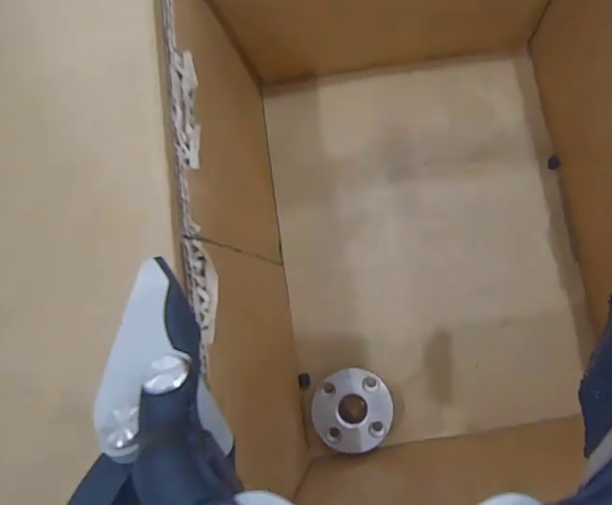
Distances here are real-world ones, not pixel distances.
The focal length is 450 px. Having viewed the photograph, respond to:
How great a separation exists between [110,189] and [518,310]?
0.869ft

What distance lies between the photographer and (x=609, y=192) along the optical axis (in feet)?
0.795

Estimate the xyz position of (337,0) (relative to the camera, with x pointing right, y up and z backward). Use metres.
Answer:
(0.016, 0.154, -0.271)

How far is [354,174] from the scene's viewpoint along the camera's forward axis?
1.122ft

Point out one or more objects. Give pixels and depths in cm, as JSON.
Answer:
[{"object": "tiny black screw", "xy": [305, 379], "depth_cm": 32.8}, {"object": "round metal flange", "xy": [355, 409], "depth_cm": 31.4}]

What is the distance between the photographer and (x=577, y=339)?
0.296 metres

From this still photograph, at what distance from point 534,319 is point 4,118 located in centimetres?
32.3

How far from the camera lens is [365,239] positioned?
1.099 feet

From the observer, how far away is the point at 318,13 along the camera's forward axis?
11.09 inches

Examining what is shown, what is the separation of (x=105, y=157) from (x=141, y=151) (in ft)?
0.047

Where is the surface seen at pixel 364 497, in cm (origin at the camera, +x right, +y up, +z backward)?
(3.0, -14.0, -25.1)

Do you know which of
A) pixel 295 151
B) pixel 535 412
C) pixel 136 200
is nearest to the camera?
pixel 136 200

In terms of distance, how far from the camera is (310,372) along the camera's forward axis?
1.087ft

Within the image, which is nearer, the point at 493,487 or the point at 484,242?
the point at 493,487

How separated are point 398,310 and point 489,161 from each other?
5.32 inches

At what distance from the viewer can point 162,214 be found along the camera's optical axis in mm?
194

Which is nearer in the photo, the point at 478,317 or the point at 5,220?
the point at 5,220

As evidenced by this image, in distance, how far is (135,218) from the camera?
0.639 ft
